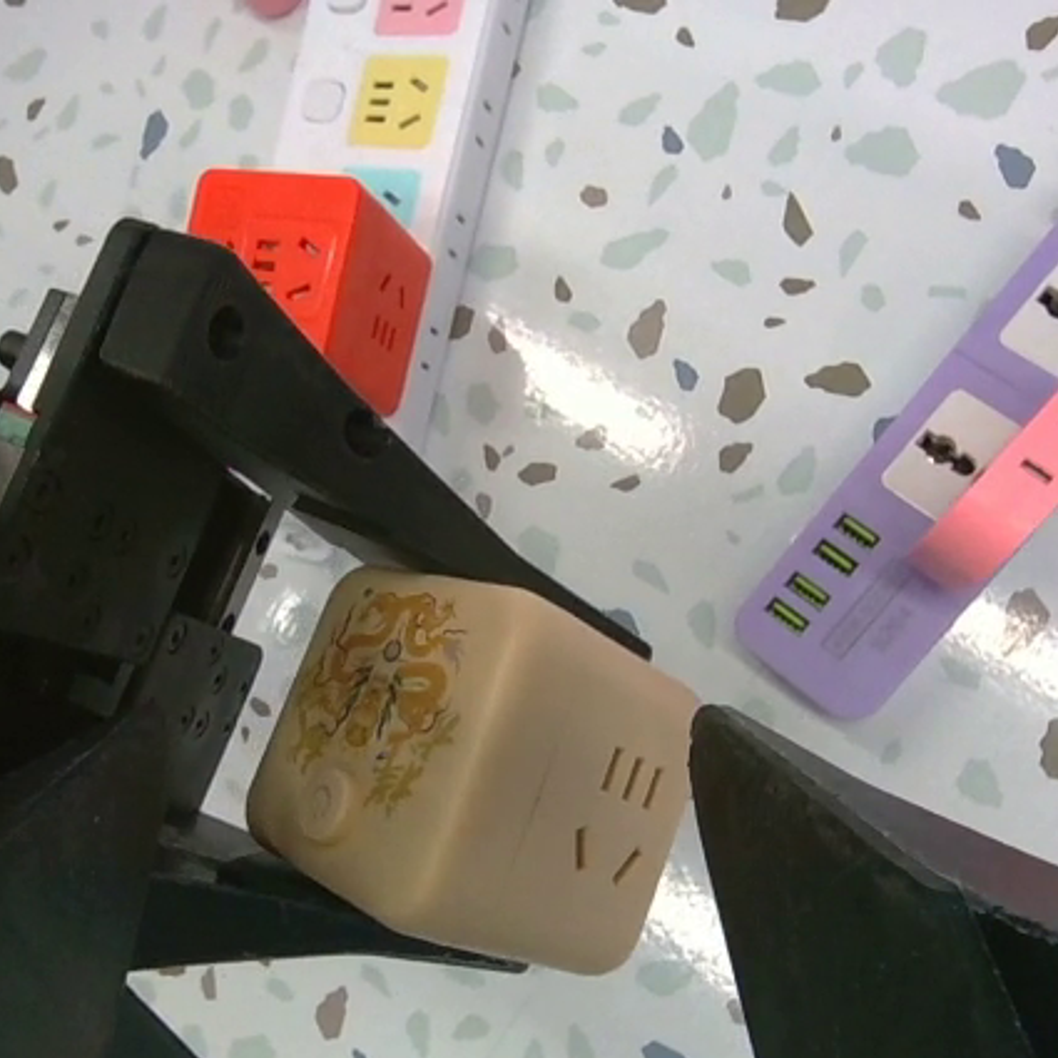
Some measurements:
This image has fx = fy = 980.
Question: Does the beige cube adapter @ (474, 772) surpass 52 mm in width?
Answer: Yes.

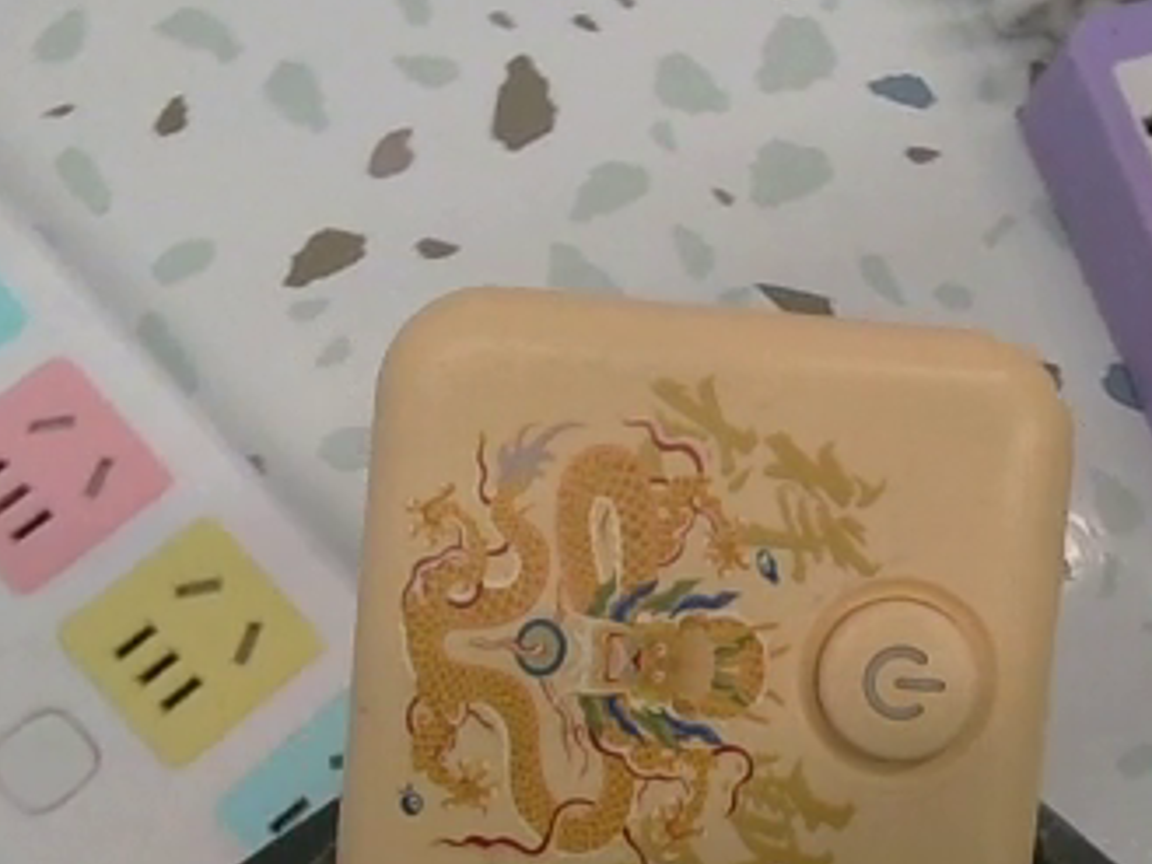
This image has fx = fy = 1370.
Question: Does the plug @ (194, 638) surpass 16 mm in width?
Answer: Yes.

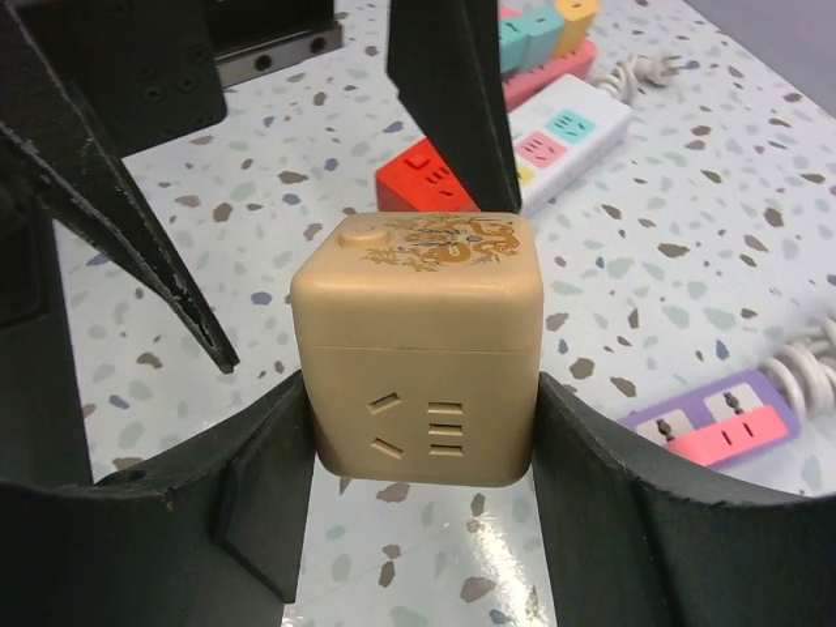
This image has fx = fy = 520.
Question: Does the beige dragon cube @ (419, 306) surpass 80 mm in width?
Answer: No.

